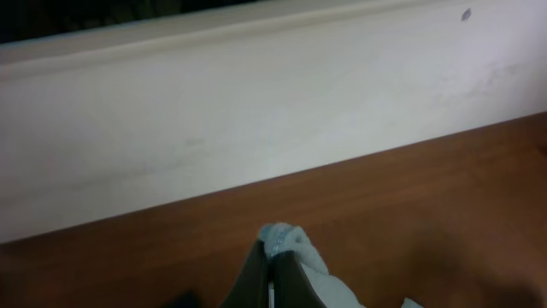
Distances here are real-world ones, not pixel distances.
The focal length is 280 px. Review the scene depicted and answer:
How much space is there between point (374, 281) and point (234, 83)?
17.29 inches

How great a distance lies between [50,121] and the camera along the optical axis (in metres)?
0.437

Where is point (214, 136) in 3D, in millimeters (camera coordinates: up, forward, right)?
(36, 545, -119)

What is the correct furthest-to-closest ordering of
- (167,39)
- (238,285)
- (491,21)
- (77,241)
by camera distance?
(77,241) → (491,21) → (167,39) → (238,285)

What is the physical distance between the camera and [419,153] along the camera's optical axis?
0.712 metres

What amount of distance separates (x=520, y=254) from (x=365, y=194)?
0.302 metres

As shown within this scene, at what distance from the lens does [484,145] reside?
0.717 m

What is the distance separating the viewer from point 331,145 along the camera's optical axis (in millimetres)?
654

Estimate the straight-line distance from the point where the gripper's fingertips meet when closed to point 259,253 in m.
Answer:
0.016

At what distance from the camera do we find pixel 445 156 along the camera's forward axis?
698 mm

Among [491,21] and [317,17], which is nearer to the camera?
[317,17]

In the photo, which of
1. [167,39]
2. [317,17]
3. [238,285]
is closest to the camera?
[238,285]

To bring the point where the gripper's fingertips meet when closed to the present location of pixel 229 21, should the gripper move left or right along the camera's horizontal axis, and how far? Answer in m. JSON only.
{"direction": "left", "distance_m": 0.065}

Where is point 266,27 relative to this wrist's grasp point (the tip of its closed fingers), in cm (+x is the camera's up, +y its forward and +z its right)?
(22.5, 32.2, -1.2)

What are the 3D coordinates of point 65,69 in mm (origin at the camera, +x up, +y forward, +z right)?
(120, 388, -295)

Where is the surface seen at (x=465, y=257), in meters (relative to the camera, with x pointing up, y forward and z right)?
(-0.199, 0.529, 0.367)

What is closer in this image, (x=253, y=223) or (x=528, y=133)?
(x=253, y=223)

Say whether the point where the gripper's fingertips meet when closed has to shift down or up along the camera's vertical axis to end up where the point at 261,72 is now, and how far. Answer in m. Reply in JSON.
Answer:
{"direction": "up", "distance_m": 0.173}

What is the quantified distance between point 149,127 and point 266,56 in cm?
24.0

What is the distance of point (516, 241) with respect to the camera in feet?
1.785

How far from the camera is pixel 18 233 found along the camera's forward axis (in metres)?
0.601

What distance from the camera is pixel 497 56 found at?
0.585m

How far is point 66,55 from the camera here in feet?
1.231

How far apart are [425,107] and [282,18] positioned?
16.58 inches

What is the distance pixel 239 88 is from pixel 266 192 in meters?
0.274

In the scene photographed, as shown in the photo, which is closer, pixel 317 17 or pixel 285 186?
pixel 317 17

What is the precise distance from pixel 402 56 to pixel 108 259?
71.3 centimetres
